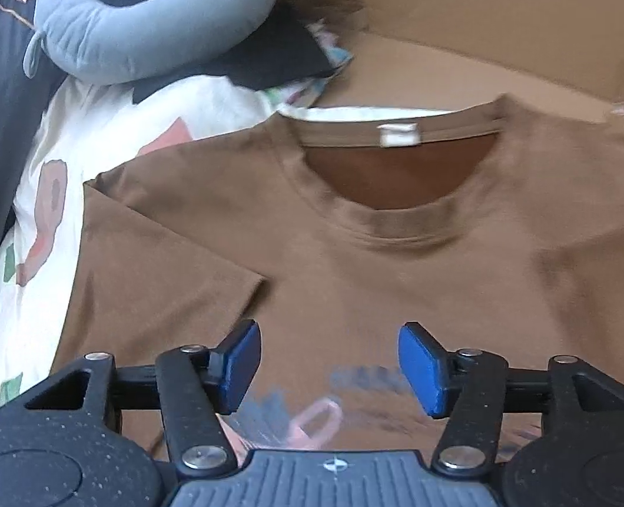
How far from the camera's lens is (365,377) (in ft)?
0.783

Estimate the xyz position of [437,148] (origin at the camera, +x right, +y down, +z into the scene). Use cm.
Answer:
(9.0, -7.5, 30.3)

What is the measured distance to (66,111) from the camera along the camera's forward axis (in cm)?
45.0

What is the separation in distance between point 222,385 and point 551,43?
0.370m

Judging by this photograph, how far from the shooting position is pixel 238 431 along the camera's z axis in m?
0.249

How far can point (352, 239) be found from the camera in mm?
288

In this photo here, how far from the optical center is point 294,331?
26.9cm

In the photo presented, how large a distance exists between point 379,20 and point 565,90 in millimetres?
222

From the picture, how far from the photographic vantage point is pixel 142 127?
36.8cm

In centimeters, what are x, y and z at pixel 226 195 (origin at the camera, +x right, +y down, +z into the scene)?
(-6.7, -4.4, 33.9)

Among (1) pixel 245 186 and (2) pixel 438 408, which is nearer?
(2) pixel 438 408

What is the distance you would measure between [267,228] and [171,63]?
0.655 feet

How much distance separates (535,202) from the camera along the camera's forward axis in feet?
0.823

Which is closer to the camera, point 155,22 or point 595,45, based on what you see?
point 595,45

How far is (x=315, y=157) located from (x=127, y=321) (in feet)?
0.629

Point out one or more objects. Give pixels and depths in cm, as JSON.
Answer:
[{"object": "brown T-shirt", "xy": [460, 252], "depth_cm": 25.7}, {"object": "pillow", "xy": [148, 10], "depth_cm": 35.5}]

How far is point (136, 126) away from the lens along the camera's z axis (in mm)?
370

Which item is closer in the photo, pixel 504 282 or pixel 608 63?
pixel 504 282
